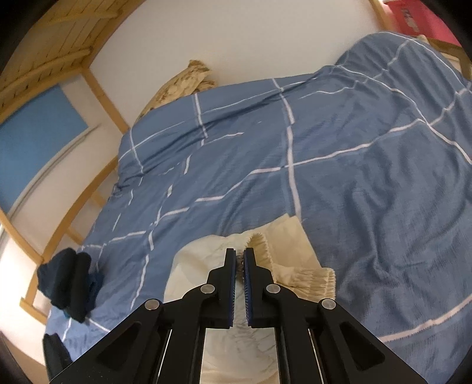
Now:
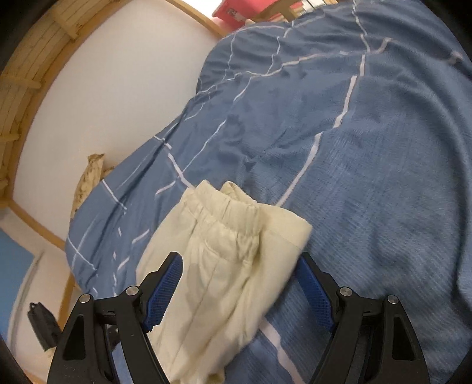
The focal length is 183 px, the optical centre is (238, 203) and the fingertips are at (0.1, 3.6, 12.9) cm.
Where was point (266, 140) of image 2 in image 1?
[404, 251]
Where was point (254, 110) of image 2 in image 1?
[411, 185]
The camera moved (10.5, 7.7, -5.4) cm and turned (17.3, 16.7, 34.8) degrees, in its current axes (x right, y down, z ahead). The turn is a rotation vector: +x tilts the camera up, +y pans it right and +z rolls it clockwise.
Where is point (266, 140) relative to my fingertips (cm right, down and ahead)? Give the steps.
Same point in image 1: (404, 251)
Lens distortion: too large to triangulate
Estimated depth ≈ 21.2 cm
Right of the camera ≈ 3.4 cm
Down from the camera ≈ -7.7 cm
From the fingertips = (right, down, depth) − fingertips = (3.4, -7.7, 21.2) − (0.1, 3.6, 12.9) = (3.3, -11.3, 8.3) cm
Would the fingertips close on that exact spot? no
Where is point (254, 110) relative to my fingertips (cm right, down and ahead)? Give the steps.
Same point in image 1: (411, 185)
Lens distortion: too large to triangulate
Estimated depth ≈ 27.9 cm
Right of the camera ≈ 2.6 cm
Down from the camera ≈ -15.6 cm
From the fingertips = (right, down, depth) − fingertips = (2.6, -15.6, 27.9) − (0.1, 3.6, 12.9) = (2.5, -19.2, 15.0) cm
Would the fingertips close on that exact spot? no
